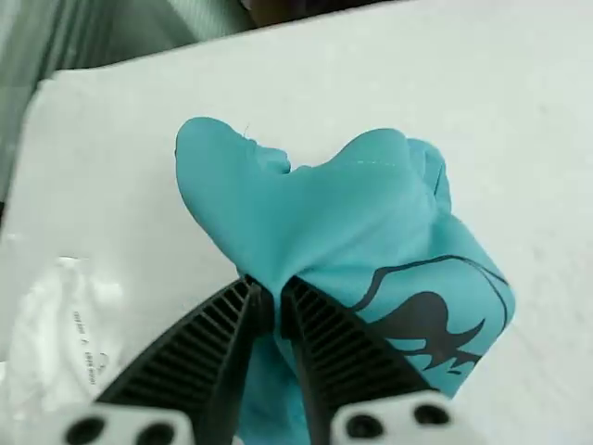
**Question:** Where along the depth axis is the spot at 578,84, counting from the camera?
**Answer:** approx. 34.8 cm

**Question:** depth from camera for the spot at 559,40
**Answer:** approx. 36.5 cm

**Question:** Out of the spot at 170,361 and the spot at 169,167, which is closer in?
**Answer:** the spot at 170,361

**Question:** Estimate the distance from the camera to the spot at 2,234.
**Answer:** approx. 48.3 cm

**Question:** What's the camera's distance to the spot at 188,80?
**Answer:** approx. 47.8 cm

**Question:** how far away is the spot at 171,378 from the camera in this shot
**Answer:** approx. 8.7 cm

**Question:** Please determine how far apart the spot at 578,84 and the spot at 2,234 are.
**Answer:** approx. 60.3 cm

